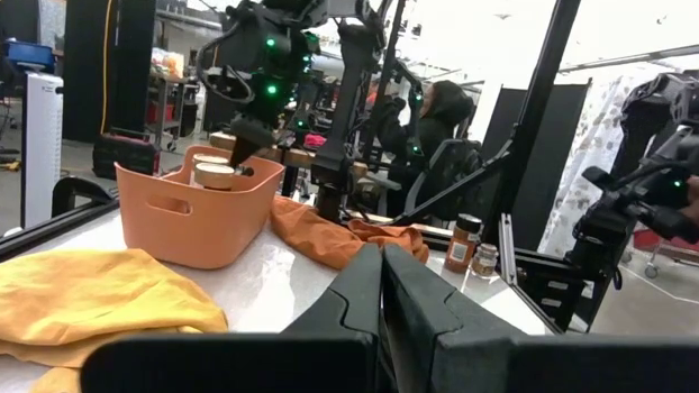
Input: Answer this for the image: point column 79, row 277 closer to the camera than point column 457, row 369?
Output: No.
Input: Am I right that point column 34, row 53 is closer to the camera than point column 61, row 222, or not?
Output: No.
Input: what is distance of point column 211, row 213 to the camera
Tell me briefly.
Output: From where the picture was taken, point column 211, row 213 is about 45.5 cm away.
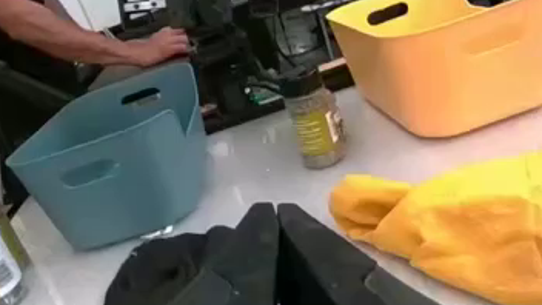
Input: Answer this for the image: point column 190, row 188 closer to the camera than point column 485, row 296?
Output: No.
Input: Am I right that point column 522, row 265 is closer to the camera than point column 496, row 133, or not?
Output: Yes.
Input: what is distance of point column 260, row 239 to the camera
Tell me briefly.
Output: From where the picture was taken, point column 260, row 239 is about 8.5 cm away.
